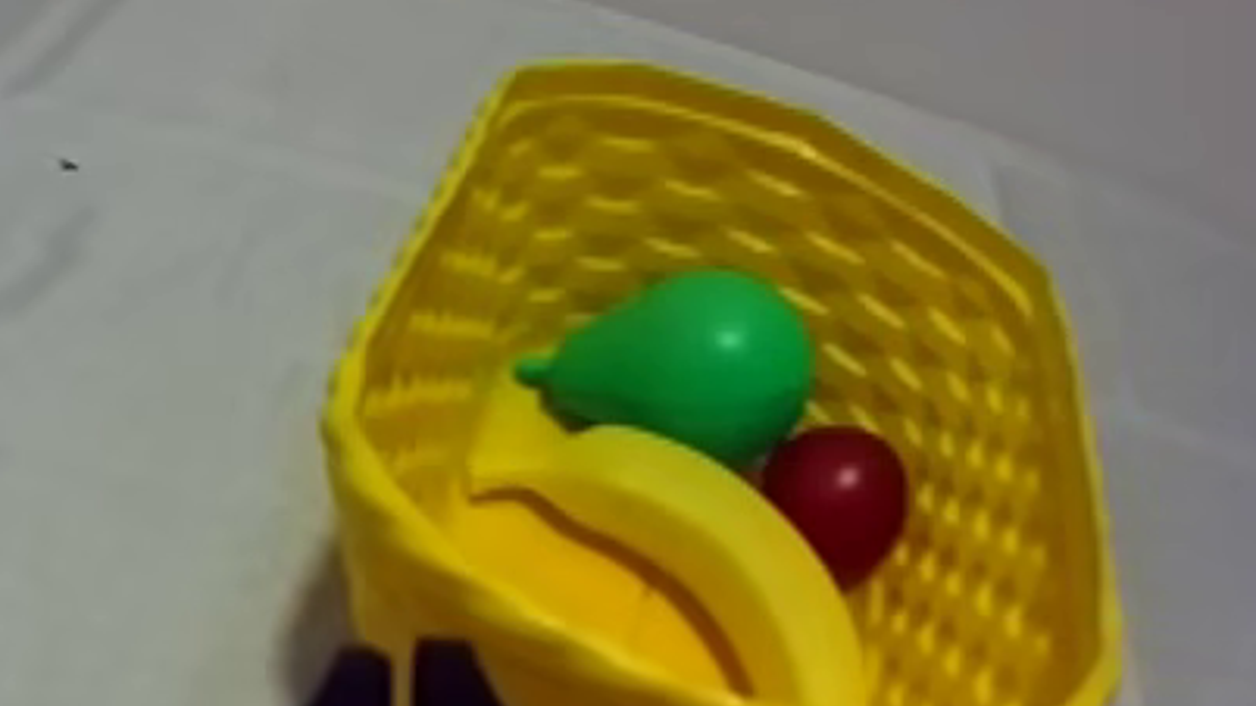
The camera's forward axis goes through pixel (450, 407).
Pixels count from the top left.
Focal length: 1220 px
Taking the camera as the origin, where is the pear? Express it as x, y, z in centimetres along x forward, y left, z up. -> (34.4, -6.8, 1.2)
Locate the banana in 3D relative to the camera. Output x, y, z in centimetres, where the axes are x forward, y left, z up. -> (32.9, -4.9, -2.1)
